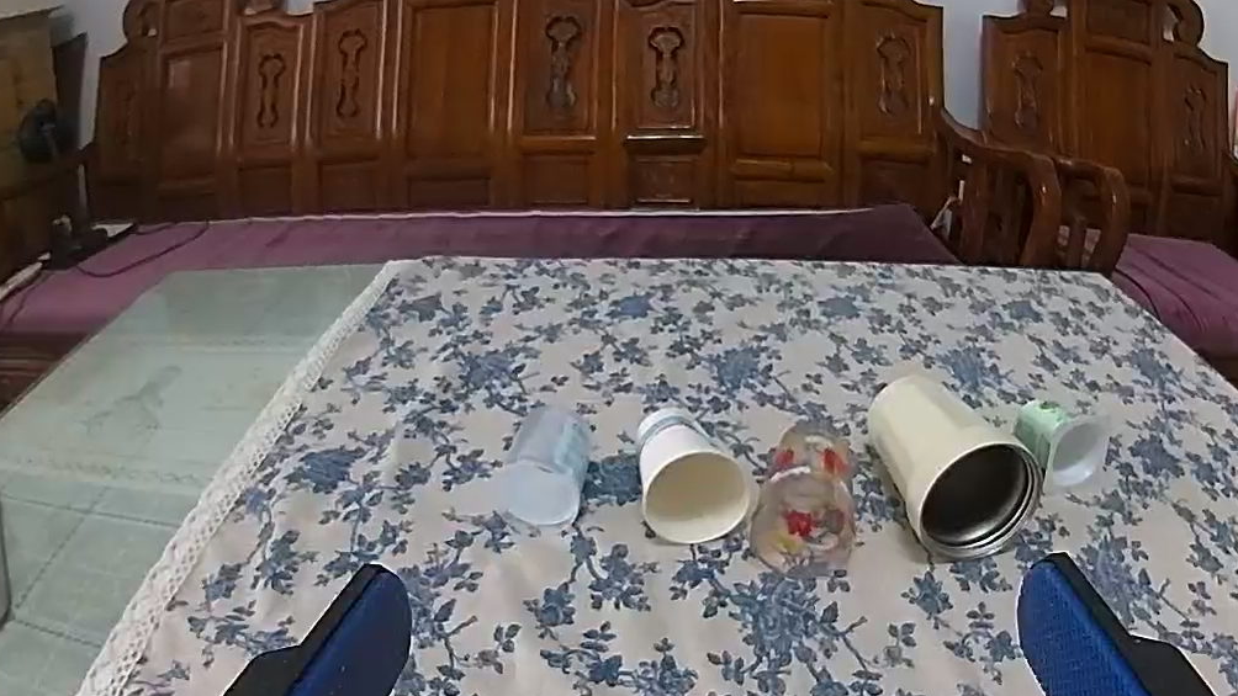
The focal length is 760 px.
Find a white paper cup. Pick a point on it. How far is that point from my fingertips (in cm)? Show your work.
Where the fingertips would meet: at (715, 550), depth ≈ 13.1 cm
White paper cup: at (693, 485), depth ≈ 48.0 cm
Forward = object depth - fingertip depth = 48.0 - 13.1 = 34.9 cm
Right of the fingertips ≈ -1.4 cm
Down from the fingertips ≈ 5.0 cm
Straight-line distance = √(forward² + right² + down²) = √(34.9² + (-1.4)² + 5.0²) = 35.3 cm
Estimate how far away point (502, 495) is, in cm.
52.3
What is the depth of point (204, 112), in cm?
146.4
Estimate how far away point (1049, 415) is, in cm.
55.4
